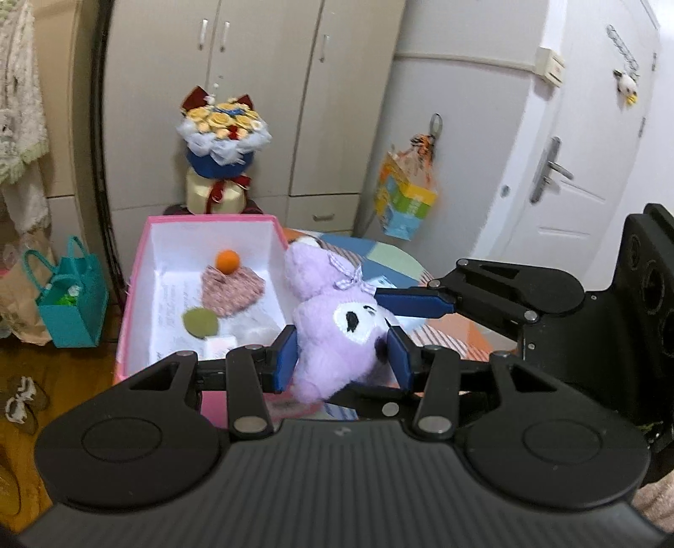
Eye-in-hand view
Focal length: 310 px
<question>Please tell me the depth of pixel x=205, y=156 as seen from the camera. [cm] A rough figure will do. Number only.</question>
<answer>74</answer>
<question>The purple plush toy or pixel x=224, y=56: which one is farther away from the camera?</question>
<answer>pixel x=224, y=56</answer>
<question>Find a pink box and give the pixel.</question>
<answer>x=135, y=295</answer>
